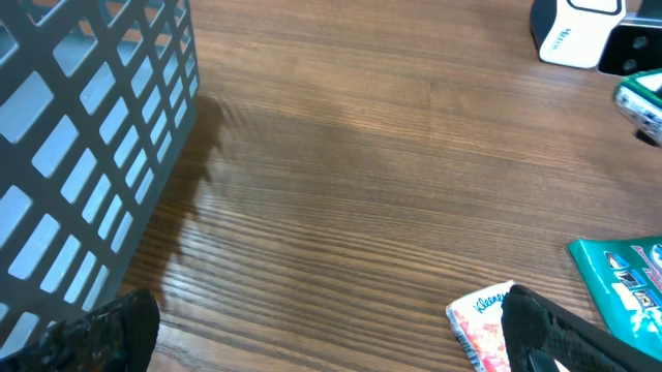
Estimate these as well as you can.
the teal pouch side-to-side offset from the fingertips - 0.242m to the right
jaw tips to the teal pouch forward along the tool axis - 0.152m
